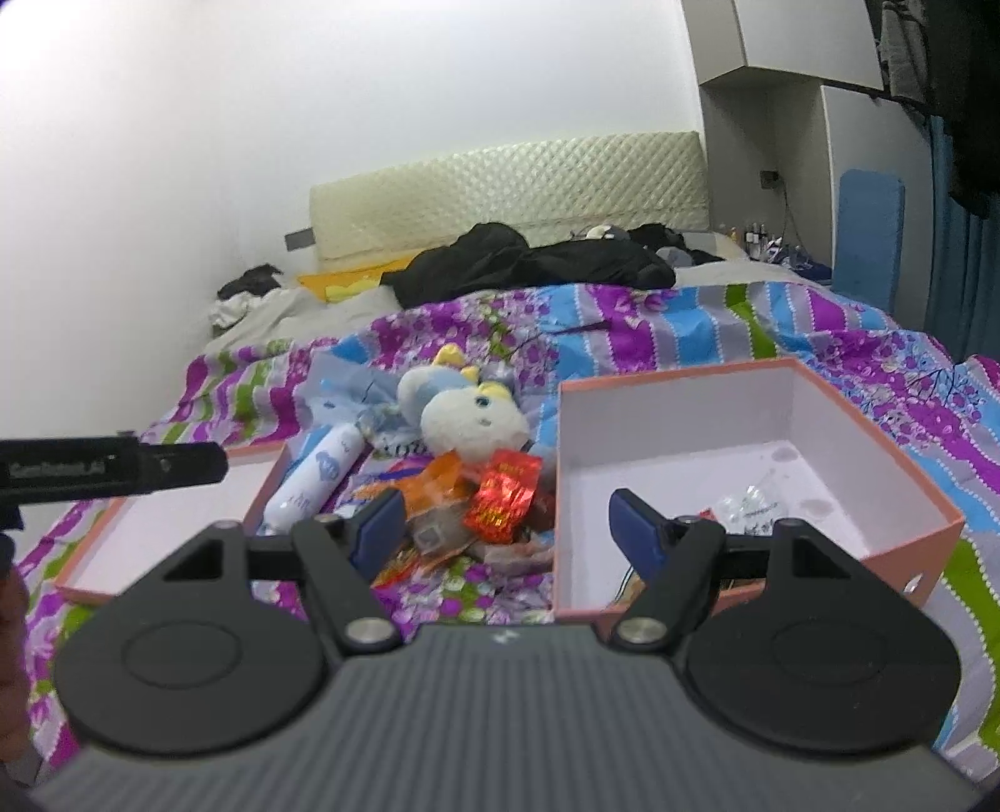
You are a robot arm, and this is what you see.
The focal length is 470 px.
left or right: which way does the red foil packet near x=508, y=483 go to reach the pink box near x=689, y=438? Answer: Right.
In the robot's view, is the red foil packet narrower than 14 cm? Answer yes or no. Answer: Yes.
